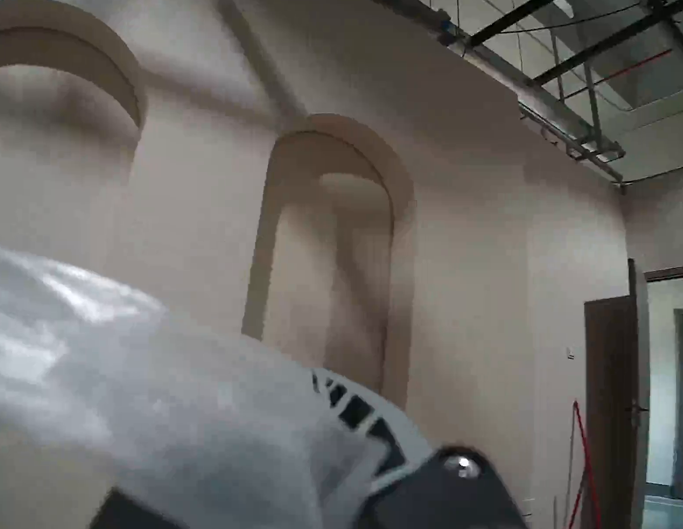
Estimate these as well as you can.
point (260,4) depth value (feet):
6
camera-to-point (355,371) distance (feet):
6
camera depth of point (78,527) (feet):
4
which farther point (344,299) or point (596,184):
point (596,184)
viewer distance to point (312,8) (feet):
6
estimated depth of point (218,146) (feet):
5
